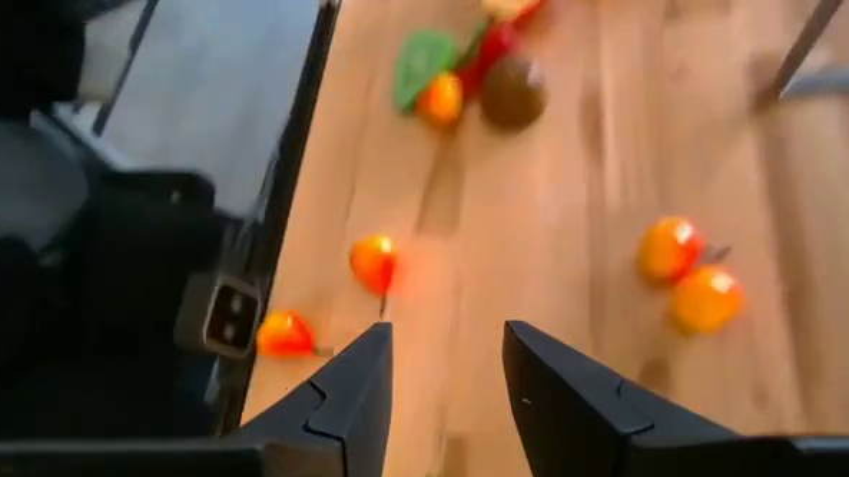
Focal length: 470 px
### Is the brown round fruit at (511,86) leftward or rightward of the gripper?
The brown round fruit at (511,86)? right.

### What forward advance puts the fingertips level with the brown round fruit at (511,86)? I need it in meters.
Roughly 0.242m.

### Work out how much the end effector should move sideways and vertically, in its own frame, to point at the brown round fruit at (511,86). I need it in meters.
Move 0.057m to the right and 0.054m up.

